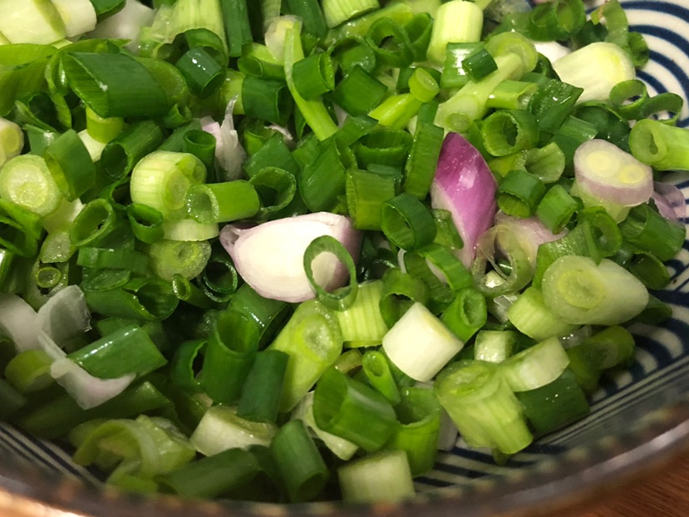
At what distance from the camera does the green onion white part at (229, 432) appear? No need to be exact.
133 mm
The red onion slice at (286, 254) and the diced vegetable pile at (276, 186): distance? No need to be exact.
12 mm
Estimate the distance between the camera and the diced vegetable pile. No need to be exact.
152 mm
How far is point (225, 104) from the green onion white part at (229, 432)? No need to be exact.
54 mm
